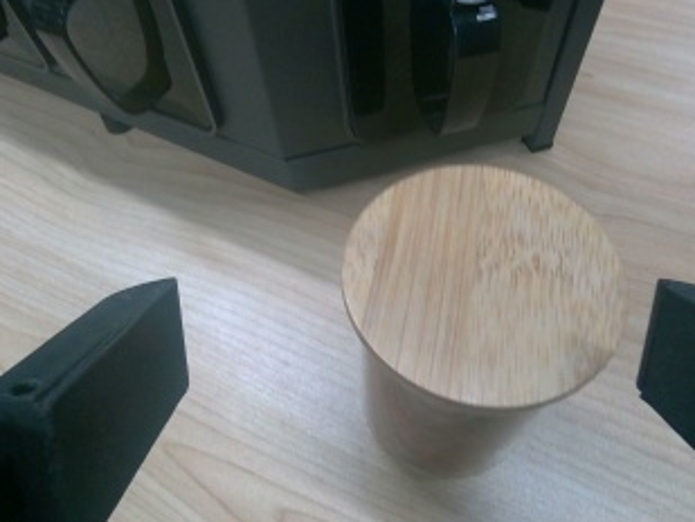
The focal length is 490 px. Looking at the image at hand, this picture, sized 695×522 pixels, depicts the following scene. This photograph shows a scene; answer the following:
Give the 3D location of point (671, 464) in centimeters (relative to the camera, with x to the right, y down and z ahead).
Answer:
(10.1, 6.4, 14.8)

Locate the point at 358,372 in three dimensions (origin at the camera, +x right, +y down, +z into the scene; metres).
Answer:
(0.004, 0.039, 0.172)

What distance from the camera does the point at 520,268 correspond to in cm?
10.3

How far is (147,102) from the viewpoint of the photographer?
0.648 ft

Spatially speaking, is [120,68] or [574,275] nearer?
[574,275]

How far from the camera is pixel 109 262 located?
20.6cm

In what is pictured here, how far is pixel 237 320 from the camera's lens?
0.187 meters

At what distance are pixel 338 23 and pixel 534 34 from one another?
0.073m

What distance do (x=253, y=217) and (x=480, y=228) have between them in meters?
0.128

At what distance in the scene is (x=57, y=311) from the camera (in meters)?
0.194

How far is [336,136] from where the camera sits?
0.627 ft

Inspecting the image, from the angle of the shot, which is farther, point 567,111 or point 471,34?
point 567,111

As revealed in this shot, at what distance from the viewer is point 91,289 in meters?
0.199

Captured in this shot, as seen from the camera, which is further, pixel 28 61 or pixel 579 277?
pixel 28 61

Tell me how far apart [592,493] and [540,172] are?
136 mm

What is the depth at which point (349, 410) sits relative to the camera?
0.541ft

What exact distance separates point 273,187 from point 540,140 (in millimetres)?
125
